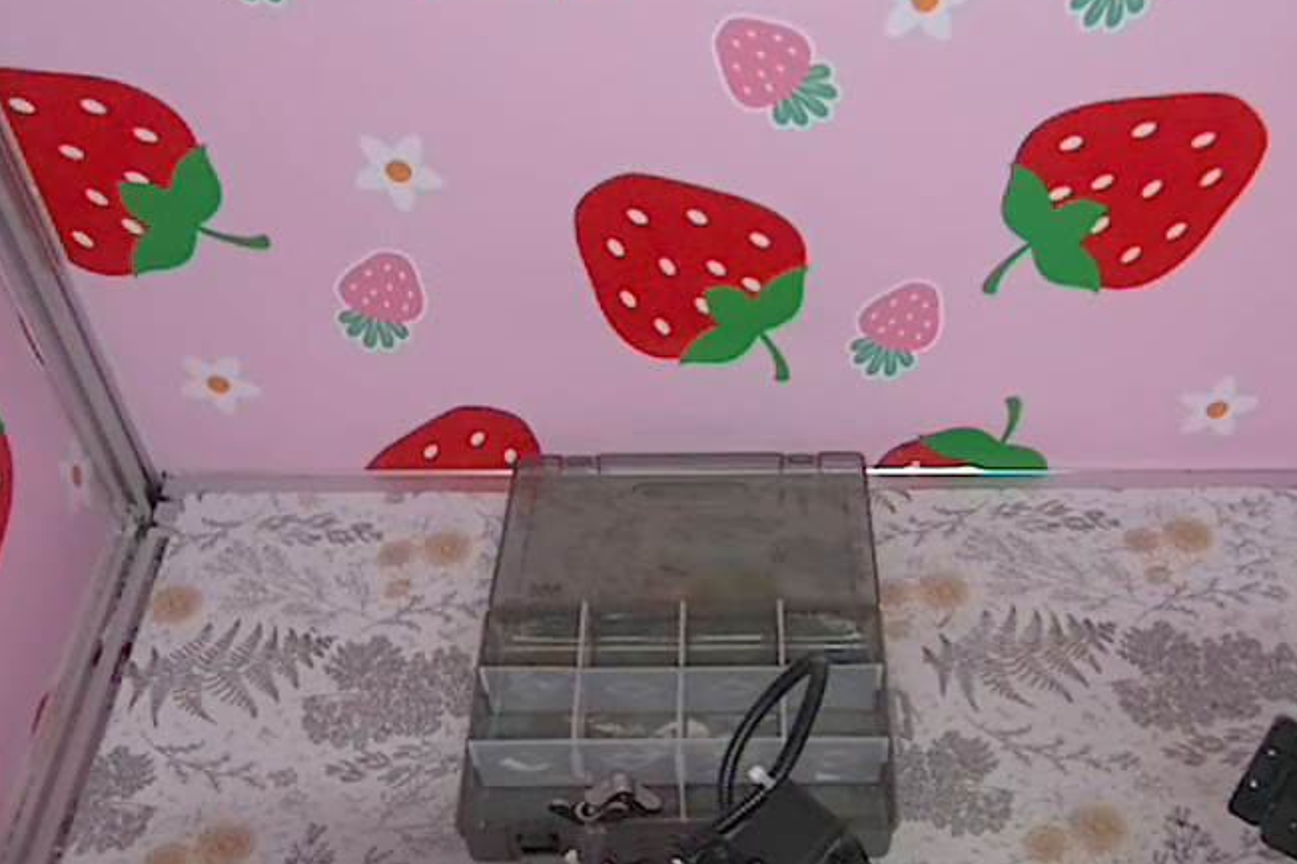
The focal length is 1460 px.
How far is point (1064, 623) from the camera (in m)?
1.142
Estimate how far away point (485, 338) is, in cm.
117.0
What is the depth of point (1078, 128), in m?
1.033
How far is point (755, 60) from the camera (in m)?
0.989
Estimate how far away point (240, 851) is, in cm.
101.4
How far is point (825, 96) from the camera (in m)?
1.013
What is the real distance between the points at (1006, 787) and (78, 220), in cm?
79.6
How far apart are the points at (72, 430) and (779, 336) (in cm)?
58.0
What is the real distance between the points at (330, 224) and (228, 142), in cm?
9.0
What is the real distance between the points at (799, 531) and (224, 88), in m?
0.535
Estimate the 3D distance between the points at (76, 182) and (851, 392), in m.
0.601
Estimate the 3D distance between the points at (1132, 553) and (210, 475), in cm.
78.7
